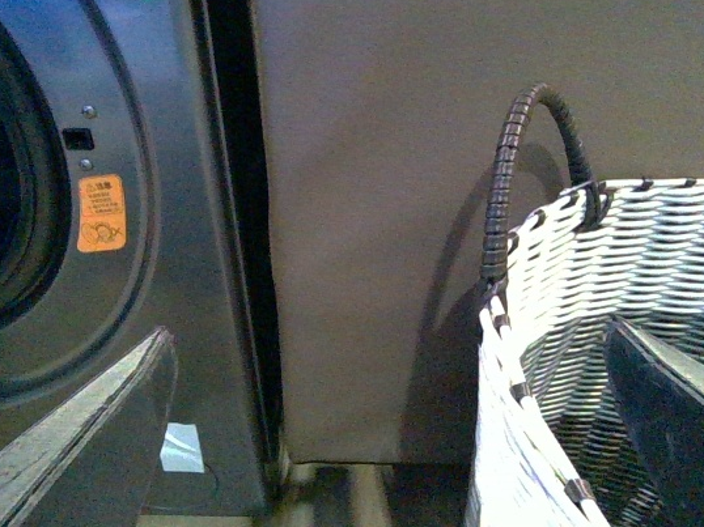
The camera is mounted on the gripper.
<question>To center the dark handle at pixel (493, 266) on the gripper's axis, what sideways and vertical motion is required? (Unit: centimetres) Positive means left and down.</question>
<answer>-6.5, 7.0</answer>
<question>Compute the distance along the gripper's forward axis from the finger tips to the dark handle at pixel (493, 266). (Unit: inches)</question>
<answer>4.9</answer>
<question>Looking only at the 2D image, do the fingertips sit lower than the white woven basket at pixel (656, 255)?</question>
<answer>yes</answer>
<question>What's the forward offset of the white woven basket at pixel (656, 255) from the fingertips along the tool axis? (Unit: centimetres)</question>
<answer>24.3</answer>
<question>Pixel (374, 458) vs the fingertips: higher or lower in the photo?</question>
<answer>lower</answer>
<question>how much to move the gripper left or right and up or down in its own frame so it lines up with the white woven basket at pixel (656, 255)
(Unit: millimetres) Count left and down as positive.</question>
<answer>-229, 146</answer>
